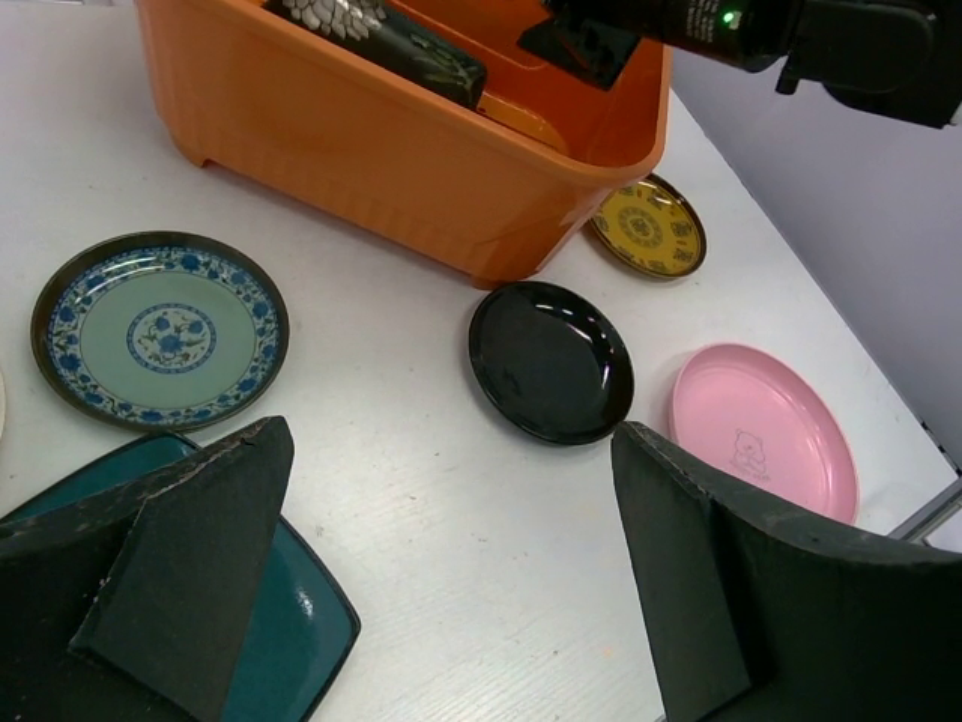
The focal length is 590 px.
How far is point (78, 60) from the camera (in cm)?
47.1
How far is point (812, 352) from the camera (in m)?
0.640
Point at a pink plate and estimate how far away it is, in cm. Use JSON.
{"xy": [746, 414], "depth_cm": 55.7}
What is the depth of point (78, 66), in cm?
46.7
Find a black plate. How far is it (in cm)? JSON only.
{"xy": [549, 360], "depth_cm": 49.4}
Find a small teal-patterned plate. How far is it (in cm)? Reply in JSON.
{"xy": [158, 331], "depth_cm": 38.9}
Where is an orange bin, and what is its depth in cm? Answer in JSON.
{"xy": [486, 188], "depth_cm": 39.6}
